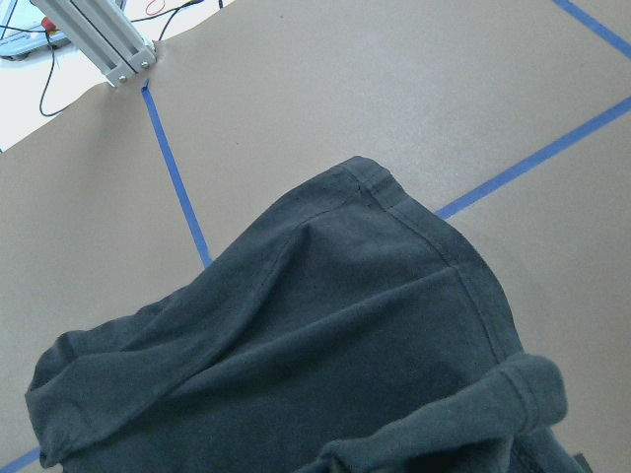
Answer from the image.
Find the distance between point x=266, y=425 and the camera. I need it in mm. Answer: Looks like 329 mm.
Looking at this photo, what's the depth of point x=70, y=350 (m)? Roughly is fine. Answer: That's 0.40 m.
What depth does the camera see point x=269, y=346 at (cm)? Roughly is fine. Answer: 35 cm or so.
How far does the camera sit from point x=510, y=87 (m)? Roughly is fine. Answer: Roughly 0.39 m.
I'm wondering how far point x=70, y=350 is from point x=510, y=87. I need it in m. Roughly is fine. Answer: That's roughly 0.45 m.
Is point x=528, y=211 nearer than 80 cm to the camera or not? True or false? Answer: true
